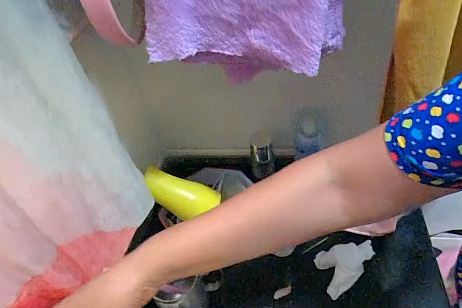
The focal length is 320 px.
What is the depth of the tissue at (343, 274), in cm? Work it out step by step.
Edges: (315, 267), (371, 243)
Actual size ≈ 10.7 cm
Size in pixels = sqrt((371 - 315)^2 + (267 - 243)^2) = 61 px
Distance from the camera = focal length * actual size / size in pixels = 320 * 10.7 / 61 = 56.1 cm
